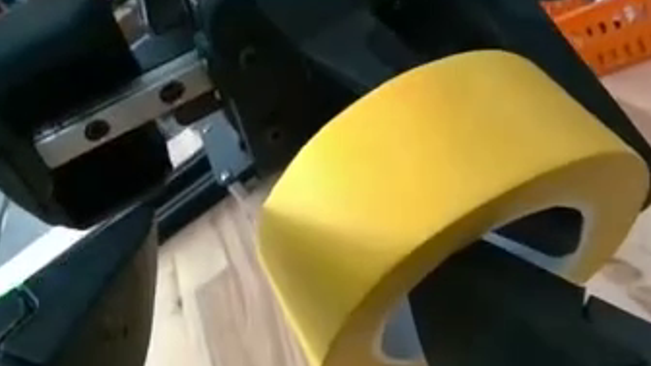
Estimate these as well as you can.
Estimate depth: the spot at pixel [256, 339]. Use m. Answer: 0.404 metres
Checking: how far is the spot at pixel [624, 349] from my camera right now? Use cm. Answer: 6.8 centimetres
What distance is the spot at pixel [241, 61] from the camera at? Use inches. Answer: 5.3 inches
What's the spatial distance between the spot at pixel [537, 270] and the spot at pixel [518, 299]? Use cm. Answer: 0.9 centimetres
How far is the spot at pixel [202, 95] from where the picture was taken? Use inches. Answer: 6.1 inches
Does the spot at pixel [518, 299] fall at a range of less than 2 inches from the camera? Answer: nope
